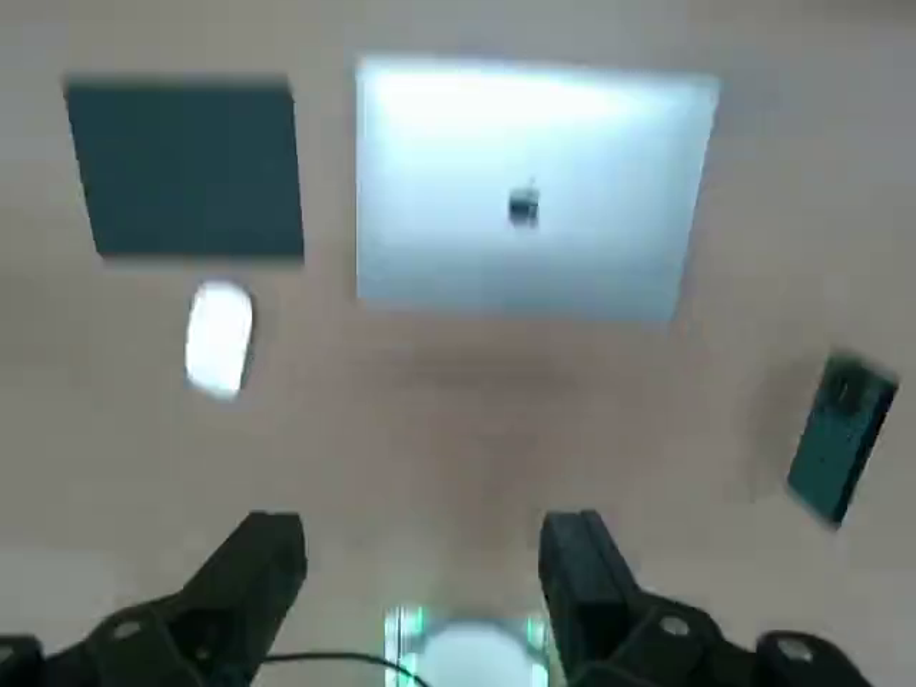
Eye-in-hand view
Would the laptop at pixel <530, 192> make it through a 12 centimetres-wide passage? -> nope
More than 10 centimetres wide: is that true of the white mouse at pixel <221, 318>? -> nope
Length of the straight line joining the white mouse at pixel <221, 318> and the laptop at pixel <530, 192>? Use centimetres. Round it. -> 32 centimetres
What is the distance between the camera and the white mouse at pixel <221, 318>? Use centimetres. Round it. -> 54 centimetres
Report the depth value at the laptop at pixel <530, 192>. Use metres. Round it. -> 0.50 metres
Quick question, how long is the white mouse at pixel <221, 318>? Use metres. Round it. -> 0.12 metres
